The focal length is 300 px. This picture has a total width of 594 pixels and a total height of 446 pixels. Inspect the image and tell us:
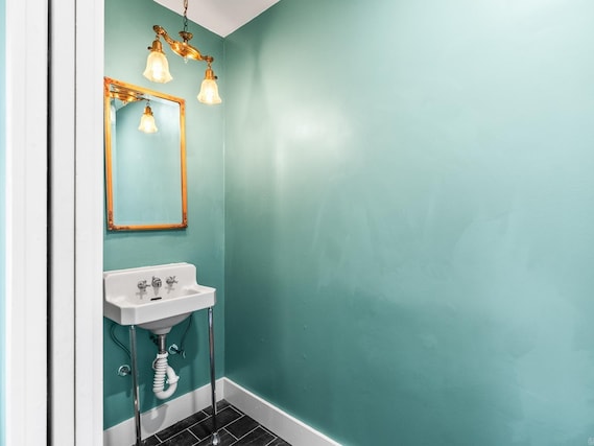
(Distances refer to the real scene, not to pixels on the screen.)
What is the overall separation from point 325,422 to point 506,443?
2.75ft

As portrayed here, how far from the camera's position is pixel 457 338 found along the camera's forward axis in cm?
120

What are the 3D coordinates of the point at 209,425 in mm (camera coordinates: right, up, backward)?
(-555, -1280, -1870)

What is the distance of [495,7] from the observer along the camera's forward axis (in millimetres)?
1088

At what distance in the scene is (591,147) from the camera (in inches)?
37.4

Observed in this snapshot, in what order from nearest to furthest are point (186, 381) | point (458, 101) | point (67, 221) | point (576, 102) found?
point (67, 221) < point (576, 102) < point (458, 101) < point (186, 381)

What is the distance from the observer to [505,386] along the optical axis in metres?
1.09

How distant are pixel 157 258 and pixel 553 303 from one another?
1.93 metres

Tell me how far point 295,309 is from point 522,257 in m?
1.12

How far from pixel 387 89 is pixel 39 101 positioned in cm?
130

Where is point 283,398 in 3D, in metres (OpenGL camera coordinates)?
(-0.08, -1.06, -1.78)

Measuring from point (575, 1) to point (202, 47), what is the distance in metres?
1.92

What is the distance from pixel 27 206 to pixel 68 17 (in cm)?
27

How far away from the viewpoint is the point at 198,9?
1.83 m

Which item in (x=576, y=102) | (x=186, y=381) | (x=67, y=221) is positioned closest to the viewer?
(x=67, y=221)

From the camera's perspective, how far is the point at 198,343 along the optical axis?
6.68 feet

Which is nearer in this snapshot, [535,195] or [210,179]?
[535,195]

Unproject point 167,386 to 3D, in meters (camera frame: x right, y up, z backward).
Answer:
(-0.81, -1.03, -1.85)

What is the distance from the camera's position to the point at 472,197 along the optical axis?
1.16 m

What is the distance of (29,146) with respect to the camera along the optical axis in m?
0.40

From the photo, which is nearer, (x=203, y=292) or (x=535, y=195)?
(x=535, y=195)

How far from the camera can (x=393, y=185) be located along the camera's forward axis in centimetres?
135

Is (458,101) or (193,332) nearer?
(458,101)
